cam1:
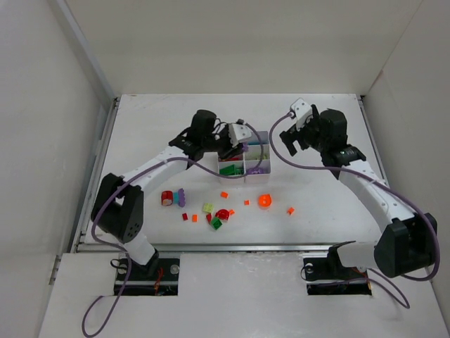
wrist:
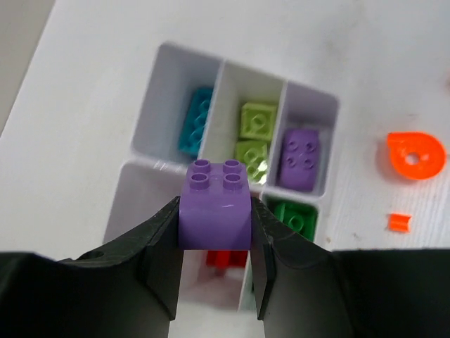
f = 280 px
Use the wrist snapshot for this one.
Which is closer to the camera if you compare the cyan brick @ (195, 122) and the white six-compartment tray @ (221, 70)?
Closer: the white six-compartment tray
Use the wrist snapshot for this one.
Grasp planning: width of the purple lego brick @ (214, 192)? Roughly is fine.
Maybe 3 cm.
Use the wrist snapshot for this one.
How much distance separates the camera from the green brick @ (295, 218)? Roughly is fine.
That's 24 cm.
